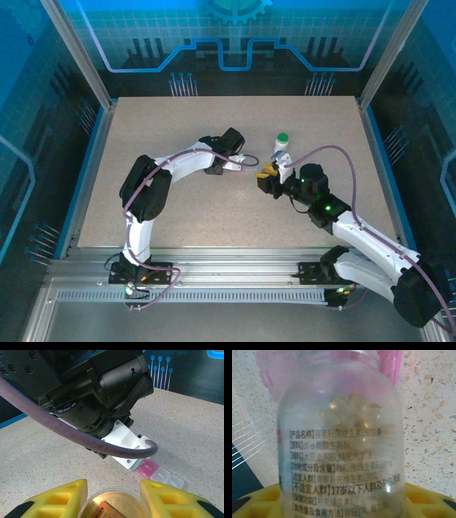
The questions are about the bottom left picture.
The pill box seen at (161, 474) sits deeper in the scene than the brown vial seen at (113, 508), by 22.1 centimeters.
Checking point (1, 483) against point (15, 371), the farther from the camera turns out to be point (1, 483).
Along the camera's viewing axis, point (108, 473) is 33.9 centimeters out.
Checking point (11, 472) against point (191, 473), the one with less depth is point (191, 473).
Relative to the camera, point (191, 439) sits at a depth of 38.1 centimeters.
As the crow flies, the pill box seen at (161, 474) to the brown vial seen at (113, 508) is 24.9 centimeters.
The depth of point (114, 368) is 14.6 centimeters.
